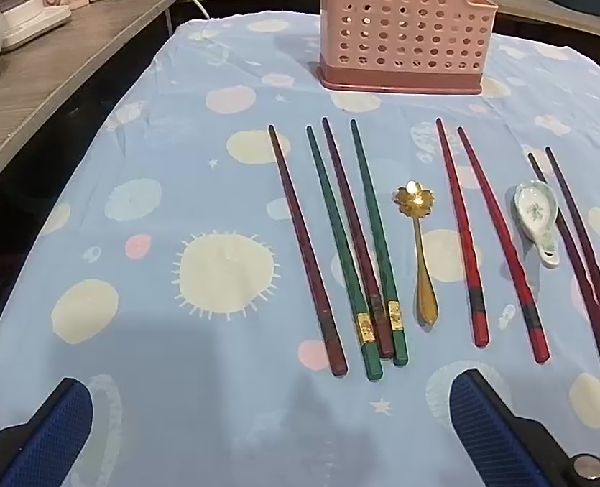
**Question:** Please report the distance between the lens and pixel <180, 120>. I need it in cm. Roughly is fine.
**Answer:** 40 cm

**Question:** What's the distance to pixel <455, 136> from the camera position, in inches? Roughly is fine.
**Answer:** 15 in

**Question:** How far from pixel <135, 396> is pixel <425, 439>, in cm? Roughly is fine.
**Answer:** 15 cm

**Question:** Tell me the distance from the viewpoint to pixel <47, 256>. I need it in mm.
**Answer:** 284 mm

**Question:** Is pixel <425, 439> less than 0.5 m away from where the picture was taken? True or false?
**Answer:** True

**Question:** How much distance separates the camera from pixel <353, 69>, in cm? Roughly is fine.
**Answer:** 43 cm

